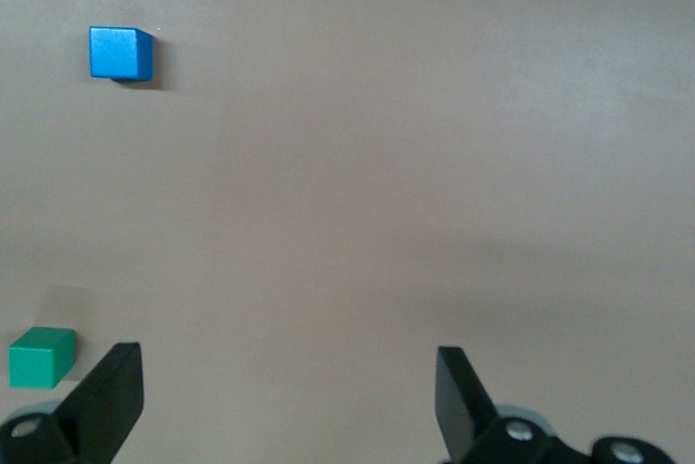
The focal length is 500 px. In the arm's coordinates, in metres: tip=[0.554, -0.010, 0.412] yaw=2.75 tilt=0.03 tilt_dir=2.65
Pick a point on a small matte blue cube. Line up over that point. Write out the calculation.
Small matte blue cube: pixel (119, 51)
Spot straight below the gripper: (303, 185)
Gap right in the picture ≈ -0.182 m
Gap up in the picture ≈ 0.147 m
Picture right, in the arm's axes = (cos(yaw), sin(yaw)) = (cos(2.75), sin(2.75)) = (-0.924, 0.382)
Picture up, in the arm's axes = (-sin(yaw), cos(yaw)) = (-0.382, -0.924)
Move = gap right × picture right + gap up × picture up = -0.182 × (-0.924, 0.382) + 0.147 × (-0.382, -0.924) = (0.112, -0.205) m
New position = tip + move = (0.554, -0.010) + (0.112, -0.205) = (0.666, -0.215) m
Distance to move = √(0.112² + (-0.205)²) = 0.234 m
Lined up before the move (within 0.02 m)? 0.234 ≥ 0.02, so no
